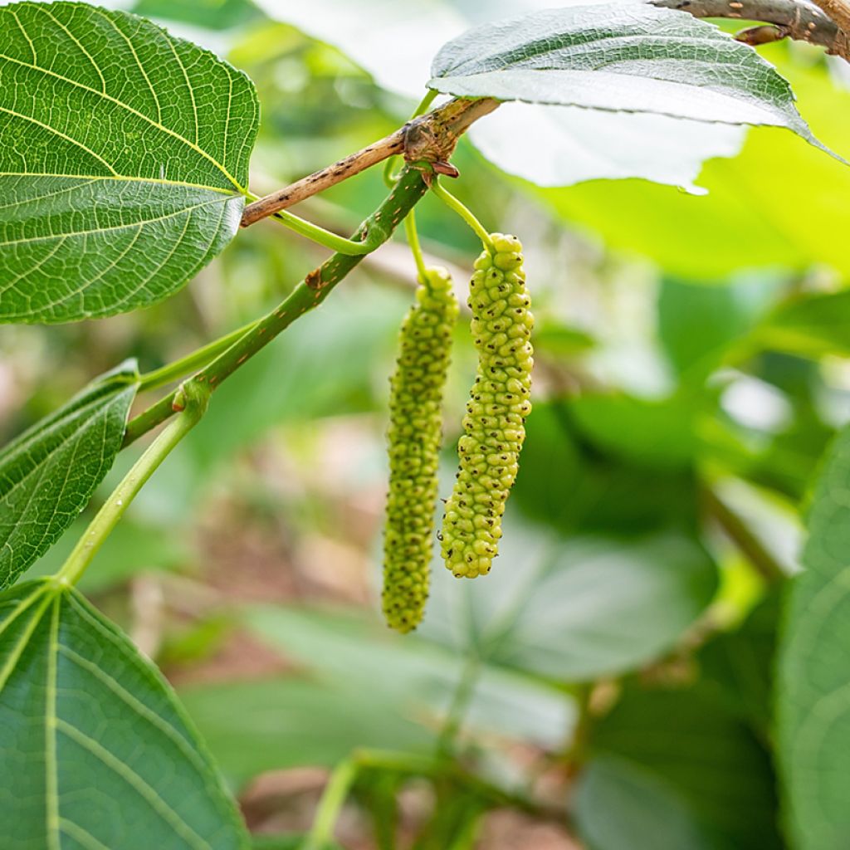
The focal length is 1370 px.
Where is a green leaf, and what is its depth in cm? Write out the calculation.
Location: (618, 65)
Endpoints: (442, 51), (788, 89)
Size in the image = sqrt((788 - 442)^2 + (89 - 51)^2) = 348 px
Real size ≈ 6.8 cm
Depth = focal length * real size / size in the image = 1370 * 6.8 / 348 = 26.8 cm
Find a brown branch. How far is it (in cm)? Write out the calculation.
Location: (402, 141)
Endpoints: (241, 222), (496, 103)
Size in the image = sqrt((496 - 241)^2 + (222 - 103)^2) = 281 px
Real size ≈ 5.7 cm
Depth = focal length * real size / size in the image = 1370 * 5.7 / 281 = 27.8 cm
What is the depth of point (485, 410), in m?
0.287
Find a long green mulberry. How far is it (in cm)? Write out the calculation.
Location: (415, 449)
Endpoints: (399, 630), (432, 271)
Size in the image = sqrt((432 - 399)^2 + (630 - 271)^2) = 361 px
Real size ≈ 8.7 cm
Depth = focal length * real size / size in the image = 1370 * 8.7 / 361 = 33.0 cm
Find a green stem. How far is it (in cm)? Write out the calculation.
Location: (292, 302)
Endpoints: (124, 445), (422, 184)
Size in the image = sqrt((422 - 124)^2 + (445 - 184)^2) = 396 px
Real size ≈ 8.4 cm
Depth = focal length * real size / size in the image = 1370 * 8.4 / 396 = 29.1 cm
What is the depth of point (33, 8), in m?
0.270
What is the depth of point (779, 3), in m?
0.284
